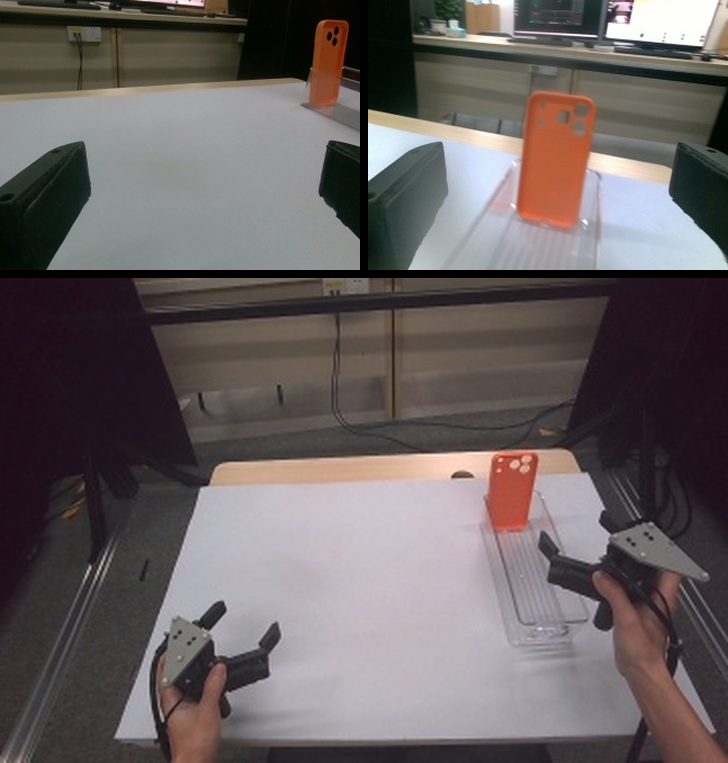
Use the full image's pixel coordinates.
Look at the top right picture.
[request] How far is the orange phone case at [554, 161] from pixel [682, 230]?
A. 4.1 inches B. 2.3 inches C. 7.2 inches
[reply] C. 7.2 inches
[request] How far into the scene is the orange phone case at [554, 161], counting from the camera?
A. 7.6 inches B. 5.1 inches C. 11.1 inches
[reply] C. 11.1 inches
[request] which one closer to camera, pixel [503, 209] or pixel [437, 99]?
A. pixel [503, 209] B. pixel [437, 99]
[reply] A. pixel [503, 209]
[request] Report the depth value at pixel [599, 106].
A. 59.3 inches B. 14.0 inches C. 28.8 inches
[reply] A. 59.3 inches
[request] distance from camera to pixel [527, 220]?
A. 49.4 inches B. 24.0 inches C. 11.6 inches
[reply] C. 11.6 inches
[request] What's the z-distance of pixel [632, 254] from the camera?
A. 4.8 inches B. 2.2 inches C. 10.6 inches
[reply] C. 10.6 inches
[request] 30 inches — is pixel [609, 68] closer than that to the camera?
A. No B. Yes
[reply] A. No
